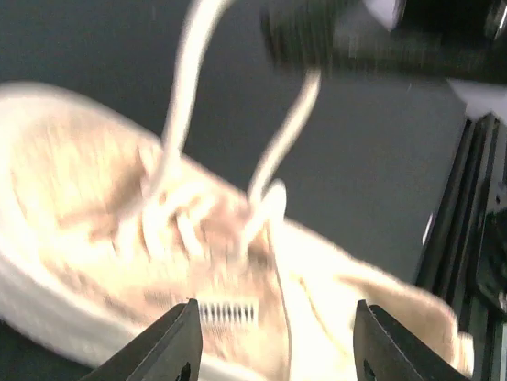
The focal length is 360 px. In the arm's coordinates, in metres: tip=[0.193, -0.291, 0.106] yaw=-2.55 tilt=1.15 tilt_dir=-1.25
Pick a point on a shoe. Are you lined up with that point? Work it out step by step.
Shoe: at (107, 229)
Going straight down, the gripper lands at: (203, 362)
Error right in the picture ≈ -0.047 m
Error up in the picture ≈ 0.047 m
Picture right, in the arm's axes = (cos(yaw), sin(yaw)) = (cos(-2.55), sin(-2.55)) = (-0.830, -0.558)
Picture up, in the arm's axes = (-sin(yaw), cos(yaw)) = (0.558, -0.830)
Move = error right × picture right + error up × picture up = -0.047 × (-0.830, -0.558) + 0.047 × (0.558, -0.830) = (0.065, -0.013) m
Goal = tip + move = (0.193, -0.291) + (0.065, -0.013) = (0.258, -0.304) m
Distance to move = √(0.065² + (-0.013)²) = 0.066 m
Lined up (within 0.02 m)? 0.066 ≥ 0.02, so no
